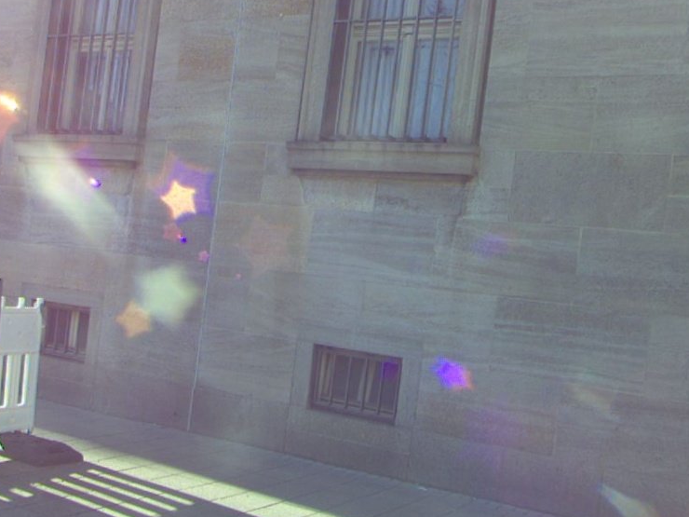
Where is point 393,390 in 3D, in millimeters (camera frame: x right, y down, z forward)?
(393, 1059, 7640)

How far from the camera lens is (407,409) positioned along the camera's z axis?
24.0 ft

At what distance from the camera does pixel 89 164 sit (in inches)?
356

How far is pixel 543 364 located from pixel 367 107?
8.80 feet

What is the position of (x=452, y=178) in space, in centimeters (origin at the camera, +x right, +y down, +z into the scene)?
(82, -59, 727)

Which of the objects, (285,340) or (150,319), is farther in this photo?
(150,319)

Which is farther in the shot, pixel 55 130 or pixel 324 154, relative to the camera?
pixel 55 130

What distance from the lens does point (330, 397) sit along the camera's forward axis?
787 centimetres

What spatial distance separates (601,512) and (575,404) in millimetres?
750

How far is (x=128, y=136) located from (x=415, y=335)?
3494 mm

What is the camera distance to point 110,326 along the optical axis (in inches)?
346

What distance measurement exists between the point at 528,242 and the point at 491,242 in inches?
11.4

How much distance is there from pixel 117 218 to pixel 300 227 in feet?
6.70

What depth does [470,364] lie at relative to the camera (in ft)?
23.4

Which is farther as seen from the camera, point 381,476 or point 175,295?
point 175,295

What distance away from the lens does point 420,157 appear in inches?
290

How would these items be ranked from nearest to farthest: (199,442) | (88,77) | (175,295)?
(199,442) → (175,295) → (88,77)

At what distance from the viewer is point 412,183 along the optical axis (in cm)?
748

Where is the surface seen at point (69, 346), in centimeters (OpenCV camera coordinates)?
(-283, 87, 920)

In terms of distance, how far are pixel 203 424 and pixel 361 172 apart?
259cm

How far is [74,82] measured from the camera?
31.9ft

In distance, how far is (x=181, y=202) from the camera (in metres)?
8.53

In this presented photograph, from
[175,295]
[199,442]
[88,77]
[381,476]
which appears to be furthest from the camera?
[88,77]
